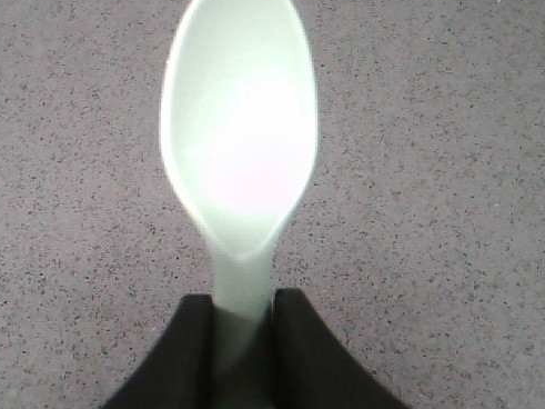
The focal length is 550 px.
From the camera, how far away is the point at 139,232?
16.49 inches

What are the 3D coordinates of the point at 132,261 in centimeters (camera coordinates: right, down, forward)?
(-10.5, 4.3, 41.0)

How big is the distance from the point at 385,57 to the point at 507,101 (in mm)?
112

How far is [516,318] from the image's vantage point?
419 mm

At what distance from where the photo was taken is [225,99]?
0.112 meters

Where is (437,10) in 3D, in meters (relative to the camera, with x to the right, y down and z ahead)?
(0.156, -0.184, 0.531)

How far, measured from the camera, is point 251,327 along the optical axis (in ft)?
0.370

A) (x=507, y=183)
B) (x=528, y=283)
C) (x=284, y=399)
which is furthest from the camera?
(x=507, y=183)

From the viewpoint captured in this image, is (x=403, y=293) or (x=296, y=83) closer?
(x=296, y=83)

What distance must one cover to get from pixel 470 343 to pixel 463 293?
3.6cm

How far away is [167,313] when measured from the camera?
0.397 m

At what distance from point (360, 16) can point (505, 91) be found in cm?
14.7

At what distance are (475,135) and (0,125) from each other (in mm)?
399

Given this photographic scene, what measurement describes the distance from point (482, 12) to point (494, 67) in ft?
0.208

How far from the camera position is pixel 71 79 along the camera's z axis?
0.468 metres

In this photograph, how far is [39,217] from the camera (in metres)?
0.417

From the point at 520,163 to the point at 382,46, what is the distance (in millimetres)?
157

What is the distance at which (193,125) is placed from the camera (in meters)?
0.114

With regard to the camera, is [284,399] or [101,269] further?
[101,269]

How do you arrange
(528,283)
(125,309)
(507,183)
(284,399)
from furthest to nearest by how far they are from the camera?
(507,183) > (528,283) > (125,309) > (284,399)

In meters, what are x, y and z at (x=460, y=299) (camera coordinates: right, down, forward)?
(0.138, 0.070, 0.421)

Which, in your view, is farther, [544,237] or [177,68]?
[544,237]

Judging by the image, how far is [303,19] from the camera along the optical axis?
51.4 cm
